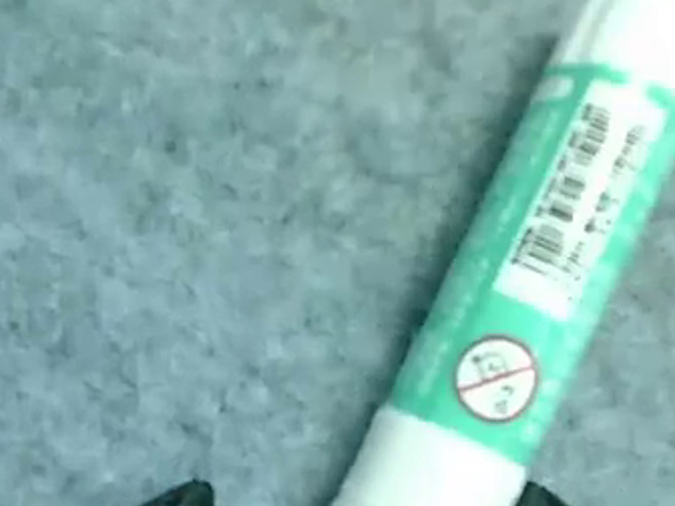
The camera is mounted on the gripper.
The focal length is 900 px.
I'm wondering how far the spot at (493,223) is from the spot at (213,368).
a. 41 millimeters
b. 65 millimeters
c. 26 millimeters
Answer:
a. 41 millimeters
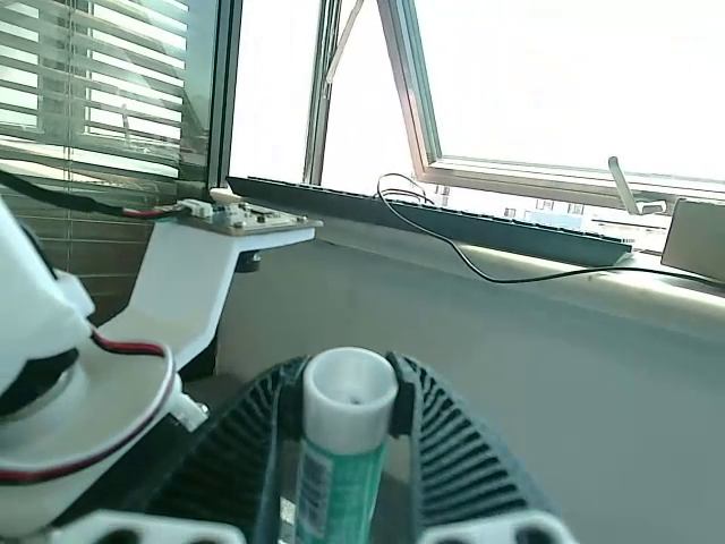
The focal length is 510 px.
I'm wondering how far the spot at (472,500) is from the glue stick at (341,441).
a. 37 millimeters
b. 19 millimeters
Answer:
a. 37 millimeters
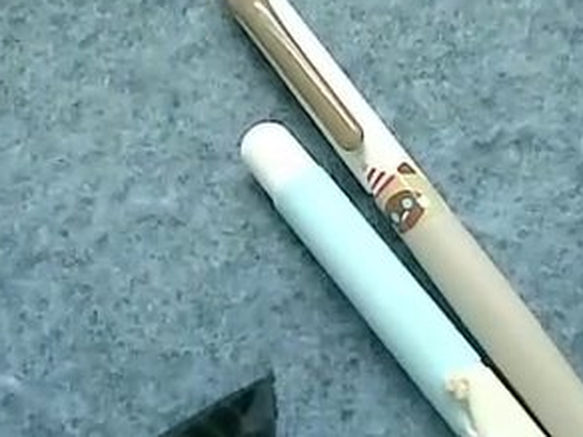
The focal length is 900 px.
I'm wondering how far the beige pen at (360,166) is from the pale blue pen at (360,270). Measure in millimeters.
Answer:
20 millimeters.
